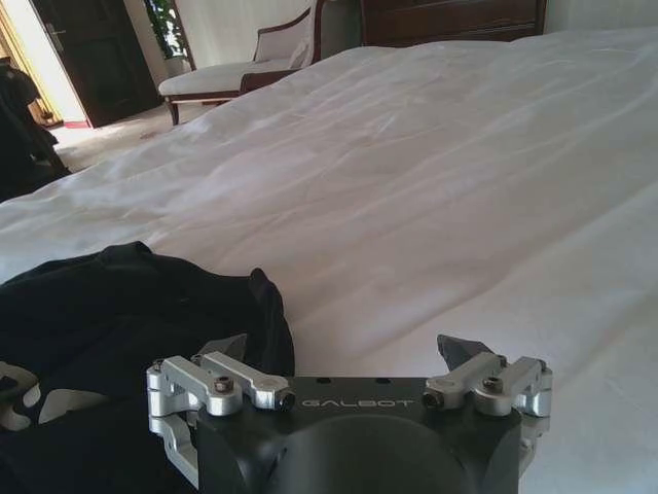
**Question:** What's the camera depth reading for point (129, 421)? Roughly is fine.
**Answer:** Looks like 26 centimeters.

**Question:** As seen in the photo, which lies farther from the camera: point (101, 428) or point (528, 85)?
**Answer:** Point (528, 85) is further.

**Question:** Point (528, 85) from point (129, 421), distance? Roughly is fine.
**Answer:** The distance is about 79 centimeters.

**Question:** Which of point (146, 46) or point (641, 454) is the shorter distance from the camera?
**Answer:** The nearer one is point (641, 454).

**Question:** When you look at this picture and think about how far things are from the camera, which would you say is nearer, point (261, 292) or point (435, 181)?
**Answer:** Point (261, 292), by the look of it.

